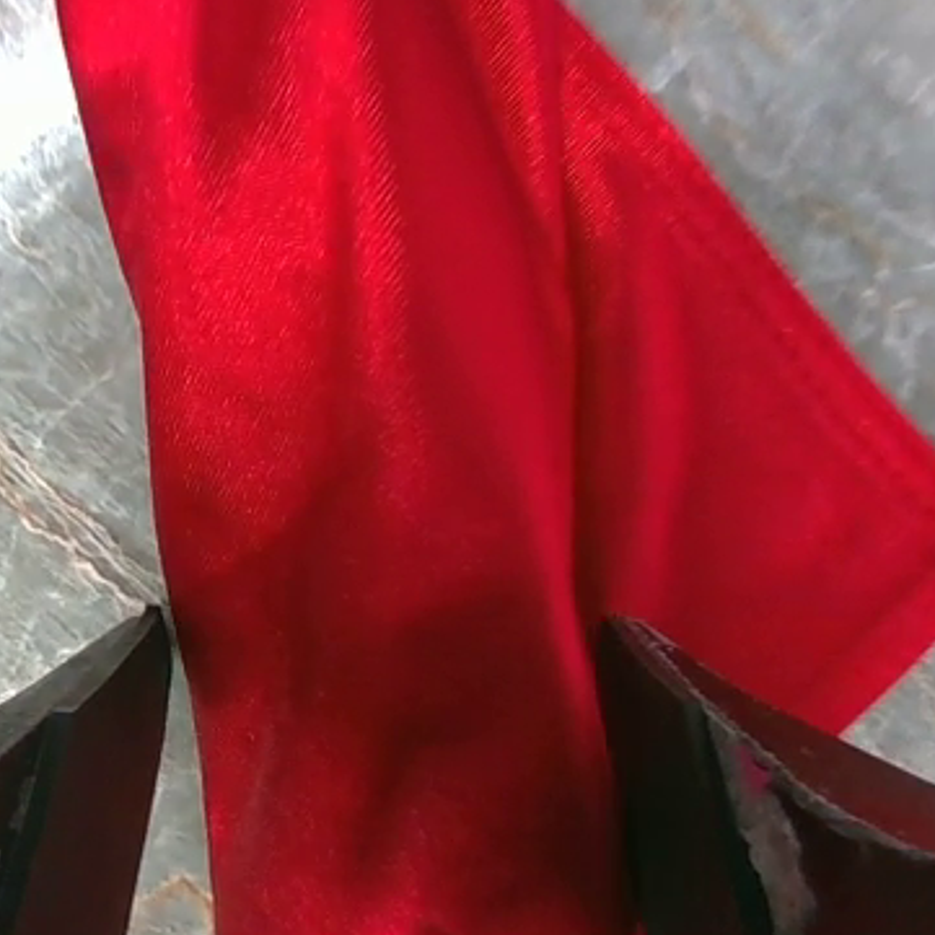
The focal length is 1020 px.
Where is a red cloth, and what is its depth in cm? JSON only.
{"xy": [488, 382], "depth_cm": 13.5}
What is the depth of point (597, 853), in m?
0.141
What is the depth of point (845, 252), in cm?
14.9
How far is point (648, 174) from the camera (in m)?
0.141
